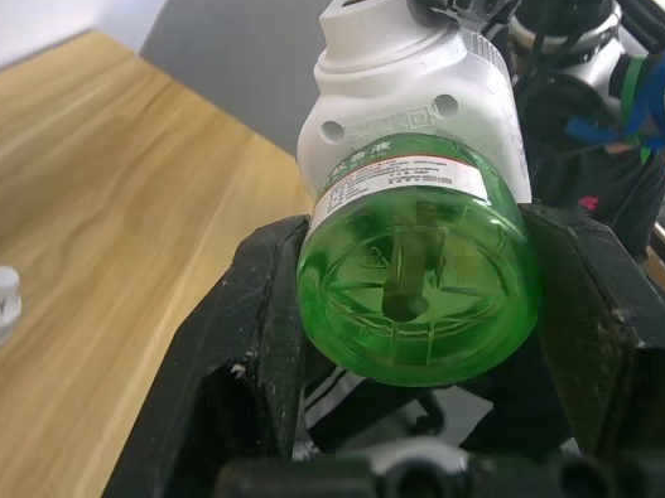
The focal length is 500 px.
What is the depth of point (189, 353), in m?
0.06
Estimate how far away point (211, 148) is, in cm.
50.4
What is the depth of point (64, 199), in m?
0.34
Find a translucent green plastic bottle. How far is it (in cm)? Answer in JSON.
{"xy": [419, 277], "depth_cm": 8.7}
